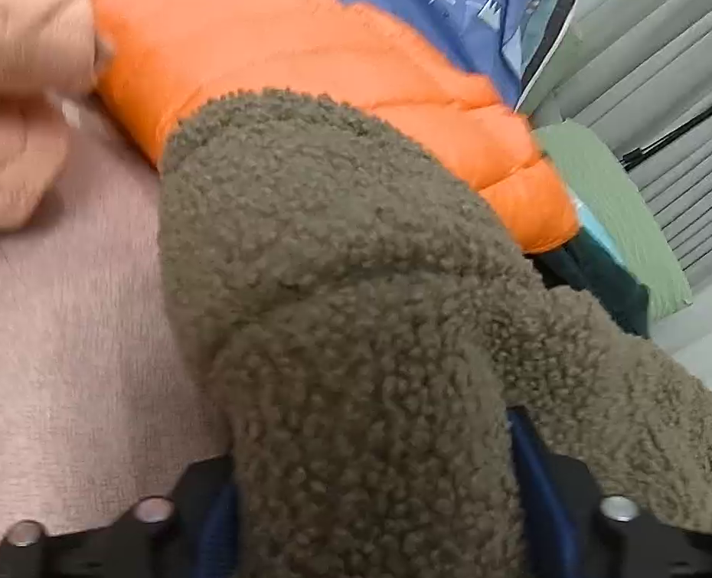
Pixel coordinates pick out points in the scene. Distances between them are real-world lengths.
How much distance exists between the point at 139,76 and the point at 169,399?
13.5 centimetres

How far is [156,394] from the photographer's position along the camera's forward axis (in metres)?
0.14

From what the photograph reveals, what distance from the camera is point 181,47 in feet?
0.59

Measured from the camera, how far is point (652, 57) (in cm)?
104.6

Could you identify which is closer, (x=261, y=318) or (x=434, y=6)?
(x=261, y=318)

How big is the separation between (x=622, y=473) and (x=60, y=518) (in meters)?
0.14

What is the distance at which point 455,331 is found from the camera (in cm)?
8.8

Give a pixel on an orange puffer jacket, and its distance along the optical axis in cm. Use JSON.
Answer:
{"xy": [306, 49], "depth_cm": 20.4}

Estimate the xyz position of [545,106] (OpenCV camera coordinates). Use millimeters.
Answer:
(547, -539, 1229)

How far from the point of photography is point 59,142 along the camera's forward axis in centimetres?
13.7

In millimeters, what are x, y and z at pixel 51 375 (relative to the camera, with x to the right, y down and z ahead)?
(-90, 25, 117)

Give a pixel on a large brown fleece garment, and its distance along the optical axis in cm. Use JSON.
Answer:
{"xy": [352, 302], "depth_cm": 8.5}

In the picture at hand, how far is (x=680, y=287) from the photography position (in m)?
0.83

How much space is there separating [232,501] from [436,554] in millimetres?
38

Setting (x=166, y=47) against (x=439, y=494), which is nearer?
(x=439, y=494)

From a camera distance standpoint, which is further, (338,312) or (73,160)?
(73,160)

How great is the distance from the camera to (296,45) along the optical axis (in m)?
0.20

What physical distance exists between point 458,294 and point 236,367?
46 mm

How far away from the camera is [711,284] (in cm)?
91.5
